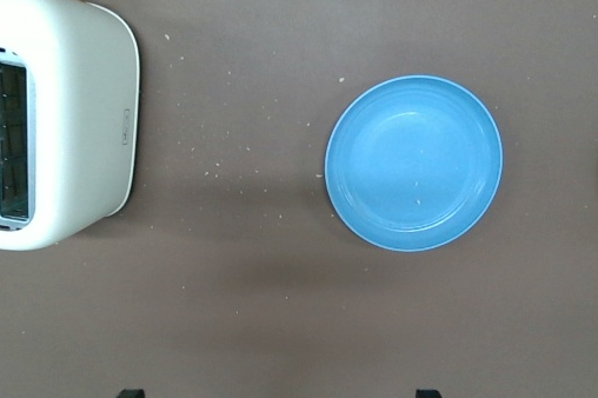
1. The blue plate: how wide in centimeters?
19.8 cm
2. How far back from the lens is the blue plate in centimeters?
52.4 cm
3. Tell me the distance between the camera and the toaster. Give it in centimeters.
35.2 cm
